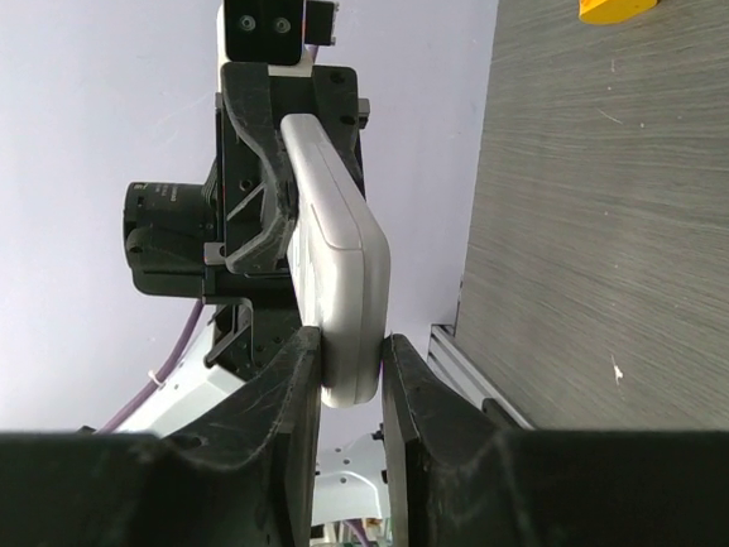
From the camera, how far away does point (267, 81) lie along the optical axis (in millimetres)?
255

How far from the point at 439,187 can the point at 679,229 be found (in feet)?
1.401

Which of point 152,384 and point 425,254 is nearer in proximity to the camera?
point 152,384

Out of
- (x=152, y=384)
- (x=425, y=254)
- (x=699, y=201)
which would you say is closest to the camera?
(x=699, y=201)

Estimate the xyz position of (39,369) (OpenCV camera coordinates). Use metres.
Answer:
(-0.436, 0.129, 0.727)

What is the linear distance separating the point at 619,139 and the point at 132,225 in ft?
1.194

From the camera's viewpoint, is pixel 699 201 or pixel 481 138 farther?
pixel 481 138

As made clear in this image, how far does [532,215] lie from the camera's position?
55.8cm

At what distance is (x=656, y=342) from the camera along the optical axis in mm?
384

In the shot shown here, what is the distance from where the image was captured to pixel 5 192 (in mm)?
663

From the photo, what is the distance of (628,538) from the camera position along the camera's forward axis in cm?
3.0

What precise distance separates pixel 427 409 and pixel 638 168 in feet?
1.270

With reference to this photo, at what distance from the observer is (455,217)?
78.6cm

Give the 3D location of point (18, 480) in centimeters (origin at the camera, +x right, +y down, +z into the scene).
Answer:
(-2.0, 1.2, 3.2)

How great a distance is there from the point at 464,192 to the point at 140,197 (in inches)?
20.80

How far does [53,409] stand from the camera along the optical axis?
0.745m

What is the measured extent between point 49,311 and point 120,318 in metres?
0.088

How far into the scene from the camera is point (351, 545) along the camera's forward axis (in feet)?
2.709

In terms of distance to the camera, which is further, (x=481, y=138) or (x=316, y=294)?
(x=481, y=138)

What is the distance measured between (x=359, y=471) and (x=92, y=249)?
0.457 metres

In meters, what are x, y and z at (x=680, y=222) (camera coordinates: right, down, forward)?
(0.214, -0.034, 0.367)

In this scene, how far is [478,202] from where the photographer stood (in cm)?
68.7

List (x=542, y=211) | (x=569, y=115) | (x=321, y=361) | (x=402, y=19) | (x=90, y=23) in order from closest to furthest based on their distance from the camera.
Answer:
(x=321, y=361)
(x=569, y=115)
(x=542, y=211)
(x=90, y=23)
(x=402, y=19)
